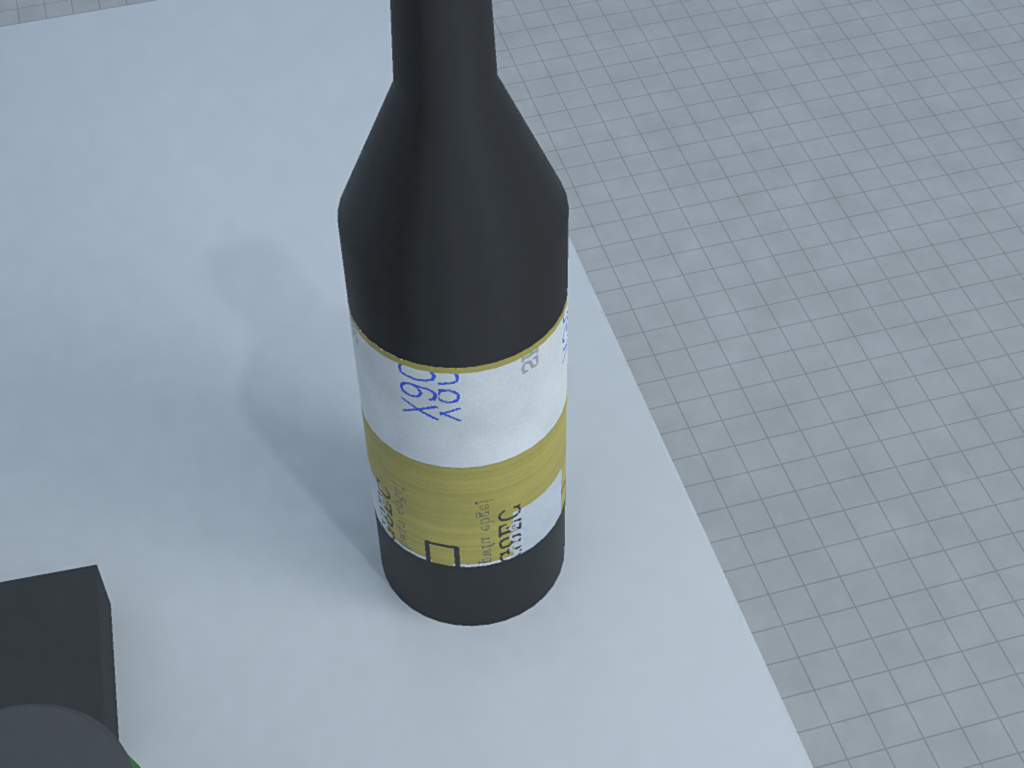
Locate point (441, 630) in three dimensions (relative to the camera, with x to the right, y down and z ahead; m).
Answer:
(-0.028, 0.098, 0.633)

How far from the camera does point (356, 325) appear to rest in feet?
1.766

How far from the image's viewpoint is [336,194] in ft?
2.669

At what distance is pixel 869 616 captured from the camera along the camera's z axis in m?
1.472

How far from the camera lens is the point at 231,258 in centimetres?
78.2

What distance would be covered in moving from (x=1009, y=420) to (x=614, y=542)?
3.534 feet

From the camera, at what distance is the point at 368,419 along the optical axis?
22.58 inches

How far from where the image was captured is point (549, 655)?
24.58 inches

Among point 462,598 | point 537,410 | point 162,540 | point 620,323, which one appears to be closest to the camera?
point 537,410

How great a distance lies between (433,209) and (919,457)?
47.29 inches

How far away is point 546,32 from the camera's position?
82.80 inches

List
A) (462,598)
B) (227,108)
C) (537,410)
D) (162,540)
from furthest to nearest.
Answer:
(227,108), (162,540), (462,598), (537,410)

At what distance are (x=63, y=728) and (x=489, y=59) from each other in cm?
22.5

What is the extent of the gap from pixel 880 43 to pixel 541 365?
5.450ft

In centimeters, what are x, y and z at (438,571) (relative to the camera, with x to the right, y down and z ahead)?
(-2.8, 7.2, 61.0)

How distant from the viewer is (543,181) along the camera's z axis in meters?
0.505

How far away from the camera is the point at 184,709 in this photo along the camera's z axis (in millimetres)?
611

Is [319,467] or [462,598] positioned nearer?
[462,598]

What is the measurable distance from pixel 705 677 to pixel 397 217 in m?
0.234

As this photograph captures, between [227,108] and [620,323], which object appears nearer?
[227,108]

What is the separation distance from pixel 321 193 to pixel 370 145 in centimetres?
32.2

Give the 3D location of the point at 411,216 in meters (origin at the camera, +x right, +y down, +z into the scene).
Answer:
(-0.031, -0.051, 0.490)
